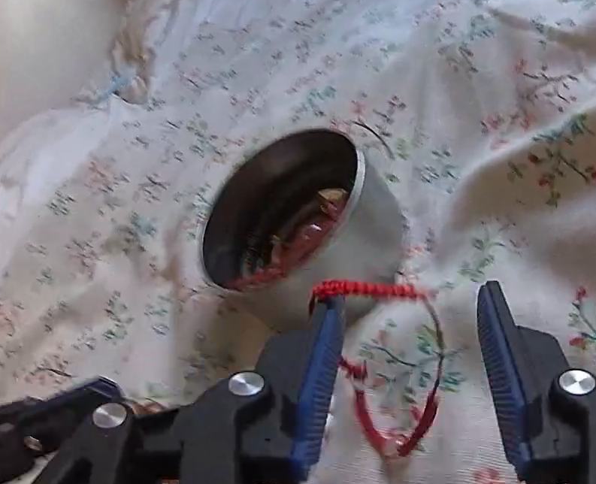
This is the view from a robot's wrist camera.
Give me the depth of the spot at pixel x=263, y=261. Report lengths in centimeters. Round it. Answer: 27 cm.
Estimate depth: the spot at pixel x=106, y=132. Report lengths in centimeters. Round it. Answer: 59 cm.
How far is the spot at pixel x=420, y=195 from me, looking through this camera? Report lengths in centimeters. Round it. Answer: 23 cm.
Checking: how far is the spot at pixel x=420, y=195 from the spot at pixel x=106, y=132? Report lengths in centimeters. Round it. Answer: 50 cm.
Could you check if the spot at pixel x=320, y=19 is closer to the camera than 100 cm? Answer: Yes.
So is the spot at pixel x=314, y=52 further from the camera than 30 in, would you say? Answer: No.
